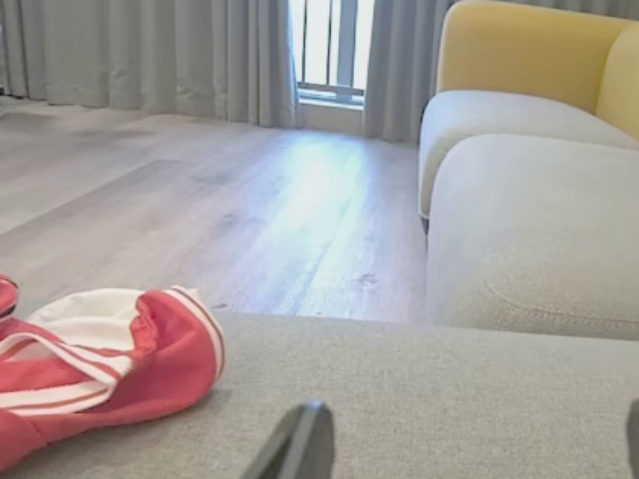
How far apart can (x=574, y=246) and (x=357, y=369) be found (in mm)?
454

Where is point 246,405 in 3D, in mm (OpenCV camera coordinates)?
(-35, 80, 369)

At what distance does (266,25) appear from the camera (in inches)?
152.02

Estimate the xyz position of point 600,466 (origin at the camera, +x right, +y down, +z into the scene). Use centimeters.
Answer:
(12.5, 10.1, 31.2)

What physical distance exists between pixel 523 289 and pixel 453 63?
2355mm

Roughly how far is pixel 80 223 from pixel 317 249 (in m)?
0.59

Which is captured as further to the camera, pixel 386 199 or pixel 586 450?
pixel 386 199

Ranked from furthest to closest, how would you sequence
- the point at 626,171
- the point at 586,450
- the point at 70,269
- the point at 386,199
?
the point at 386,199, the point at 70,269, the point at 626,171, the point at 586,450

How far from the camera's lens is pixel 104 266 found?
69.52 inches

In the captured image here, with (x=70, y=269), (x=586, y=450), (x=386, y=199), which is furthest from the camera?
(x=386, y=199)

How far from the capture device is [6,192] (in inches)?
90.65

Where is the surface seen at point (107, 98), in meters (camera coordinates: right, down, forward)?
(-0.993, -0.660, 4.034)

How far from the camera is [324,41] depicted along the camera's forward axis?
398.9 cm

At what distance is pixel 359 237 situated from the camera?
2.16m

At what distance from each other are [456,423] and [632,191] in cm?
84.3

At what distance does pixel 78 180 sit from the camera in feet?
8.27

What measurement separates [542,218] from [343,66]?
3.23m

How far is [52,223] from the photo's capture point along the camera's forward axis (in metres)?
2.05

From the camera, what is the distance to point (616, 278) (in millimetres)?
704

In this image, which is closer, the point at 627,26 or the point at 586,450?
the point at 586,450

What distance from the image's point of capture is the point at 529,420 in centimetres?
35.2

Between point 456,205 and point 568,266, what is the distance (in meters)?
0.40

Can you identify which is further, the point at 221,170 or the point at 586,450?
the point at 221,170
